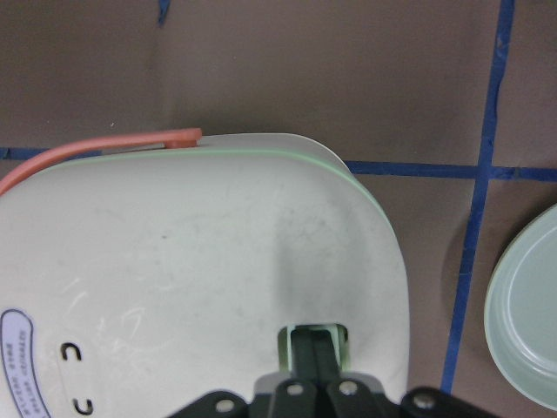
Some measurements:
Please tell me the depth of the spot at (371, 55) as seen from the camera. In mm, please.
I'd estimate 292 mm.

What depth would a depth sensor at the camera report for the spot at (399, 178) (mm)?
Maybe 314 mm.

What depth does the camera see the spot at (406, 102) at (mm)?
299 mm from the camera.

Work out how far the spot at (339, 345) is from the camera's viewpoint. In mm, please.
I'd estimate 163 mm.

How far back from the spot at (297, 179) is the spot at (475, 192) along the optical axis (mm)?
157 mm.

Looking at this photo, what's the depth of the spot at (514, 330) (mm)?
I'd estimate 328 mm.

